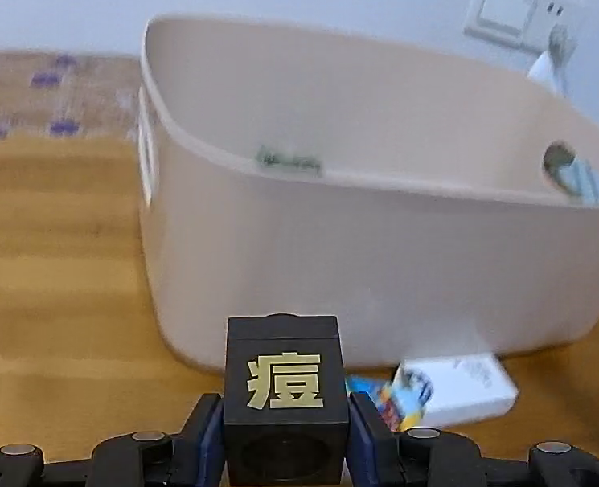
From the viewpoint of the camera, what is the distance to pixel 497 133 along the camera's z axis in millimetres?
446

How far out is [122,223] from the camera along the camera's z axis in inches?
14.04

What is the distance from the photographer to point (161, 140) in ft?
0.728

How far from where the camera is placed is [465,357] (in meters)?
0.307

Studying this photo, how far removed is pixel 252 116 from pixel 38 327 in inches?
7.97

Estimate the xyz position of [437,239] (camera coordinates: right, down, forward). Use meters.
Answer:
(0.055, -0.002, 0.236)

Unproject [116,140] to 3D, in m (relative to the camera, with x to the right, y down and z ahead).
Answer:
(-0.139, -0.079, 0.438)

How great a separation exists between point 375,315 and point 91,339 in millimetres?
136

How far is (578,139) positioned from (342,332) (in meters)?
0.243

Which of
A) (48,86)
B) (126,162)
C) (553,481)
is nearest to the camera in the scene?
(553,481)

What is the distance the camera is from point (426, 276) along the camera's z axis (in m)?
0.251

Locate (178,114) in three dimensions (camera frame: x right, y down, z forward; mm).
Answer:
(-79, -84, 379)

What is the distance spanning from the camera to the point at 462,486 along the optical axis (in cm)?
8.2

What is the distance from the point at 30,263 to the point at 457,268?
0.735ft

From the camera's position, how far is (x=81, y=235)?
33.7 centimetres

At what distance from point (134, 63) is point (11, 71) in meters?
0.127

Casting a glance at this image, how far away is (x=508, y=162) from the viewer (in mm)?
447

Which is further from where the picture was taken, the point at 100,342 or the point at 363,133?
the point at 363,133

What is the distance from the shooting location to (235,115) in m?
0.394

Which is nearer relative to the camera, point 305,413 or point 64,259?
point 305,413

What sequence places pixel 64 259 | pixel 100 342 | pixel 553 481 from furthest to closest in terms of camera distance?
pixel 64 259 > pixel 100 342 > pixel 553 481

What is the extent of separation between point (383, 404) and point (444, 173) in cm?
25.6

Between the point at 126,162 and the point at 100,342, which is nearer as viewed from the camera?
the point at 100,342
